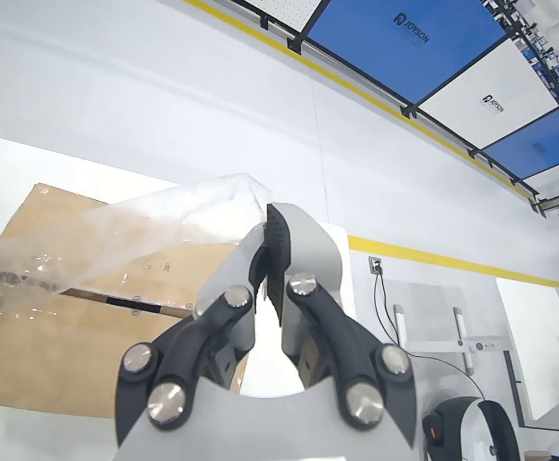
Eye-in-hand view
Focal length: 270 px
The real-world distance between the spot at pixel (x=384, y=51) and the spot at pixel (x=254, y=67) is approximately 1.27 metres.
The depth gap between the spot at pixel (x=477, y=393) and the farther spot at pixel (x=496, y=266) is 0.91 metres.
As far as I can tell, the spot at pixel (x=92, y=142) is 1.07 metres from the camera.
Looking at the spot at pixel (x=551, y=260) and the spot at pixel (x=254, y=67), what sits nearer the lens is the spot at pixel (x=254, y=67).
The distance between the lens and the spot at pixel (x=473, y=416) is 1.24 metres.
